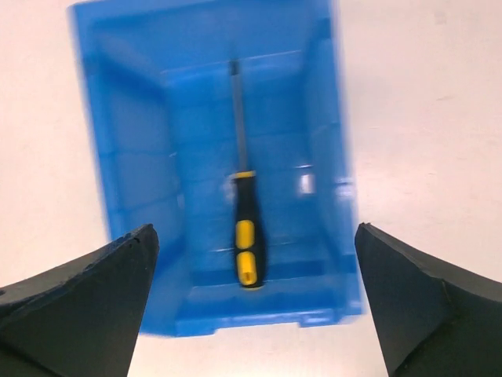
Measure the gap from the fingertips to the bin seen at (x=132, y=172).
5.0 inches
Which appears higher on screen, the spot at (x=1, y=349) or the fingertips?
the fingertips
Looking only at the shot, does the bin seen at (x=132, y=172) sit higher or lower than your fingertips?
higher
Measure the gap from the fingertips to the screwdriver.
5.7 inches
